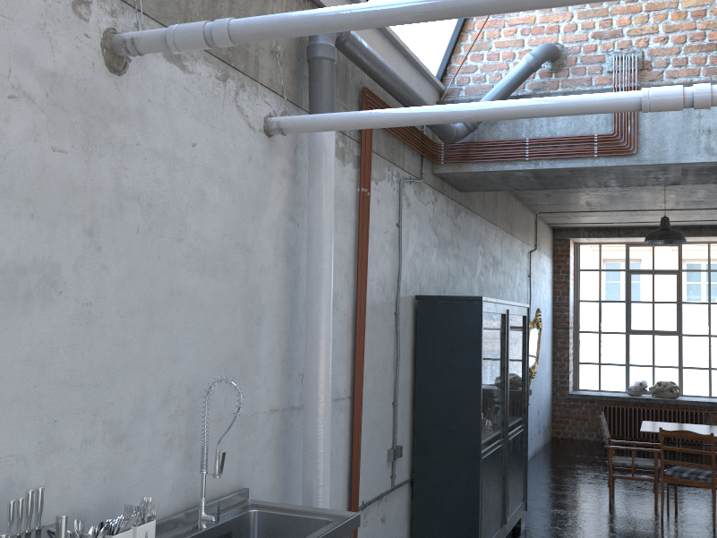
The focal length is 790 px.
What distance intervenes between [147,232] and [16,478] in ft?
3.56

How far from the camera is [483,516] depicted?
6551 mm

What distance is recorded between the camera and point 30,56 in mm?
2657

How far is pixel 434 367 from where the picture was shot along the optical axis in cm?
653

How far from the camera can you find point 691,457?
42.3 ft

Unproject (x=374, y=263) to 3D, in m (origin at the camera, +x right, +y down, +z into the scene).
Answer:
(0.12, -0.04, 5.80)

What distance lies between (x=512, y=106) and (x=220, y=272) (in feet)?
5.24

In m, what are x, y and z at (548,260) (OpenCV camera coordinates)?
(3.42, -0.16, 14.31)

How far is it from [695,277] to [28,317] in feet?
46.5

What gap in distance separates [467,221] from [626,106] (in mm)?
4957

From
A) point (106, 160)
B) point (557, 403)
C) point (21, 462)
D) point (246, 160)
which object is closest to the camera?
point (21, 462)

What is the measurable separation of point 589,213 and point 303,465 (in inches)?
380

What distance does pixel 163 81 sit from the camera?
336 centimetres

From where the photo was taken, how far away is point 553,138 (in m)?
6.80

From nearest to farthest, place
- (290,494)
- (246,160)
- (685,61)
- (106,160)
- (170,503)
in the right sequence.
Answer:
(106,160)
(170,503)
(246,160)
(290,494)
(685,61)

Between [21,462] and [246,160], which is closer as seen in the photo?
[21,462]

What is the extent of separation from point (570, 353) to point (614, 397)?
3.75ft

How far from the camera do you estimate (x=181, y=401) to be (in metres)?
3.50

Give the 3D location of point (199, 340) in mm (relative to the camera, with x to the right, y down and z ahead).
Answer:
(-726, 326, 3629)

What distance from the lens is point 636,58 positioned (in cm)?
660

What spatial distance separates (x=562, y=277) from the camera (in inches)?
586

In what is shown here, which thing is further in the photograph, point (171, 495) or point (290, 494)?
point (290, 494)
